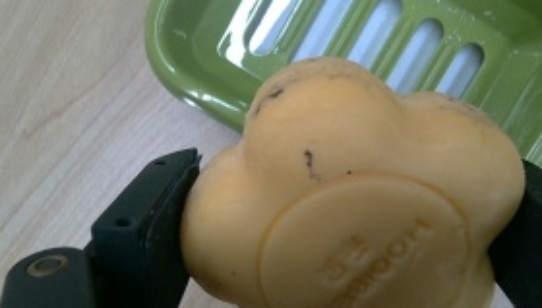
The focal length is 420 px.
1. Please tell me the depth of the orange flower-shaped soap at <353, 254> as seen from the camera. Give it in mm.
The depth is 67 mm.
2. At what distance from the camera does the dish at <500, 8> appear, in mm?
It's 140 mm away.
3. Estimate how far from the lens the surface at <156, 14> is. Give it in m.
Maybe 0.119 m.
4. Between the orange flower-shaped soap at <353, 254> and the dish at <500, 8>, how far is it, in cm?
Just about 11.8 cm.
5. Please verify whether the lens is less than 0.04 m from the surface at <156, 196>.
No
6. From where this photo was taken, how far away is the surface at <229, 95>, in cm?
12.9 cm from the camera.
